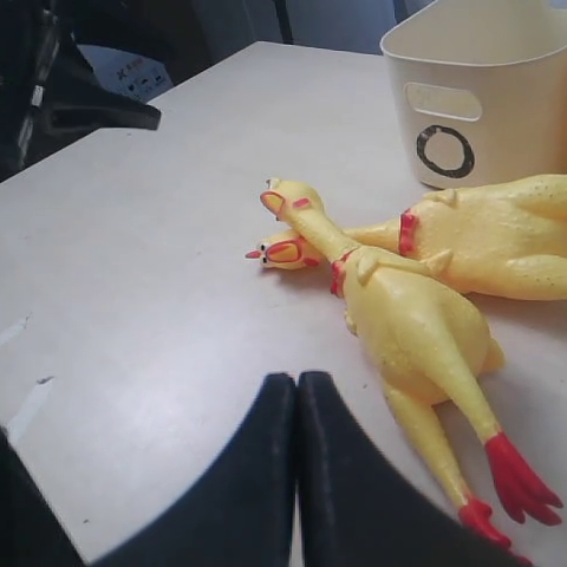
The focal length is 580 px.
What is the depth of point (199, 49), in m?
2.05
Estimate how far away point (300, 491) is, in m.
0.10
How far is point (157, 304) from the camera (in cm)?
56.9
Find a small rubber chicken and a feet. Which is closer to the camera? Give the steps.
Small rubber chicken: at (504, 241), depth ≈ 42.3 cm
Feet: at (523, 493), depth ≈ 28.4 cm
Compare the depths: 28.4 < 42.3
Closer to the camera: feet
